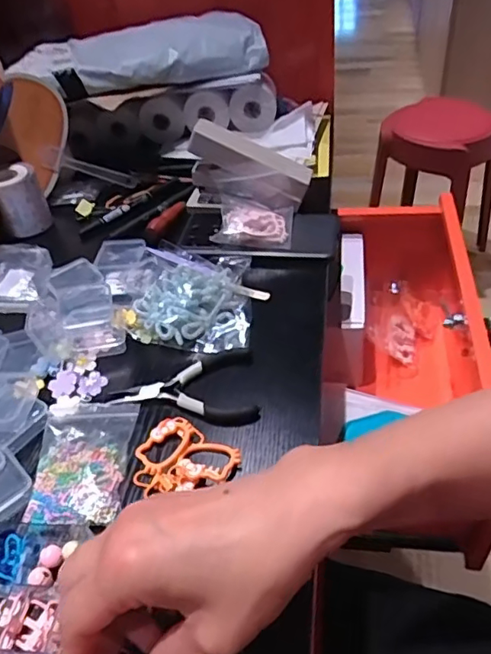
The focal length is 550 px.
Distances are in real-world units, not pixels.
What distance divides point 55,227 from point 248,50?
0.30 metres

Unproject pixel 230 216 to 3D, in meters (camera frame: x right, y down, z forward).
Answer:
(-0.015, -0.109, 0.555)

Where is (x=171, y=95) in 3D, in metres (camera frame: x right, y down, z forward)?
(-0.087, -0.271, 0.660)

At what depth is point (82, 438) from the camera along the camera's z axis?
40.1cm

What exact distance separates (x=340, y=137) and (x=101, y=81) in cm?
158.6

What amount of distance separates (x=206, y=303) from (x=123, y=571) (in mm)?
279

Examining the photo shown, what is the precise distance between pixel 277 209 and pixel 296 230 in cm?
4.1

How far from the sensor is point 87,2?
2.391 feet

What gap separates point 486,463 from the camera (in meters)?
0.29

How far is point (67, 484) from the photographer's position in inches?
14.30

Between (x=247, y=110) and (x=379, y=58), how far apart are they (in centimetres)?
205.3

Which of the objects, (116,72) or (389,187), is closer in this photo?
(116,72)

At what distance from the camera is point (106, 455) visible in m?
0.39

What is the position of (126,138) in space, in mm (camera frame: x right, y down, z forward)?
(-150, -238, 711)

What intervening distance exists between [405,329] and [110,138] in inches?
17.39

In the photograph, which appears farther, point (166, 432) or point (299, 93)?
point (299, 93)

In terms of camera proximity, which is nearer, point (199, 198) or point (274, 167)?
point (274, 167)

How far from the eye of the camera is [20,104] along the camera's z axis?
60.0 centimetres

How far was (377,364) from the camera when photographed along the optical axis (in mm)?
651

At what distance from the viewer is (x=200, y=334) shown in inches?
18.40

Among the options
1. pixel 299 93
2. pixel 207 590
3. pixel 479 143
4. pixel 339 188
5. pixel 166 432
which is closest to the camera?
pixel 207 590

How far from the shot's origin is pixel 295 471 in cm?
26.3

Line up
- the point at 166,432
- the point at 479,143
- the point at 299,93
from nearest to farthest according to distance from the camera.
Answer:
the point at 166,432, the point at 299,93, the point at 479,143
